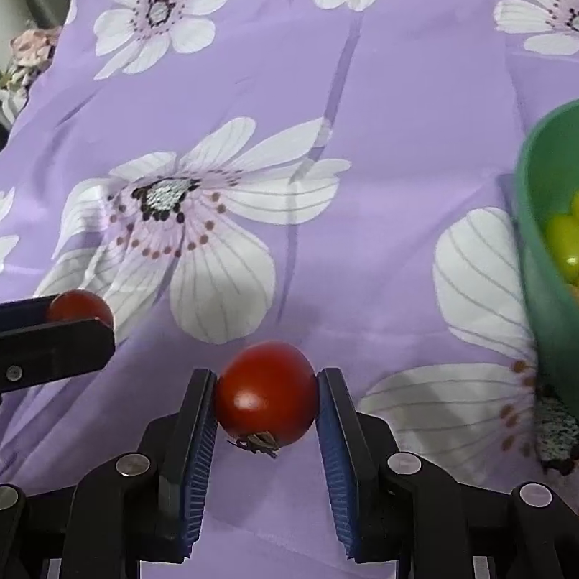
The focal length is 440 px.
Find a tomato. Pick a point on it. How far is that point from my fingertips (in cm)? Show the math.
Where the fingertips would meet: pixel (270, 389), depth ≈ 12.9 cm
Tomato: pixel (266, 394), depth ≈ 10.6 cm
Forward = object depth - fingertip depth = 10.6 - 12.9 = -2.3 cm
Right of the fingertips ≈ -0.1 cm
Down from the fingertips ≈ -0.5 cm
Total distance = √(forward² + right² + down²) = √((-2.3)² + (-0.1)² + (-0.5)²) = 2.4 cm
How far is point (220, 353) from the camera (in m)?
0.239
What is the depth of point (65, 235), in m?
0.316
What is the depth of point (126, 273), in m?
0.295
